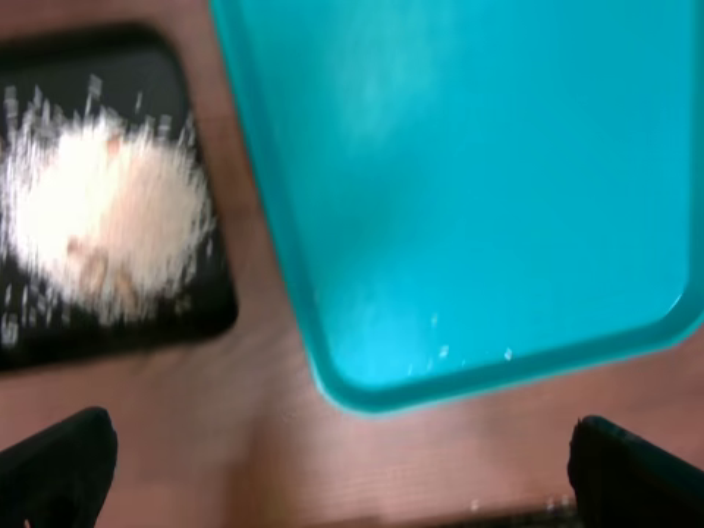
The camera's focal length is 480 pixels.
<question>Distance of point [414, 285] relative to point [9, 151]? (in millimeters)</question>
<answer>271 mm.</answer>
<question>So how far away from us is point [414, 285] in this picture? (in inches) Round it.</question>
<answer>13 in.</answer>
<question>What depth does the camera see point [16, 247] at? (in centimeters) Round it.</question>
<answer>30 cm.</answer>
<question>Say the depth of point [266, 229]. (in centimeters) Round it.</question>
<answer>32 cm.</answer>
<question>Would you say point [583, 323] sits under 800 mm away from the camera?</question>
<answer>Yes.</answer>
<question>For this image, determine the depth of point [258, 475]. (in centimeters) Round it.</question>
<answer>38 cm.</answer>
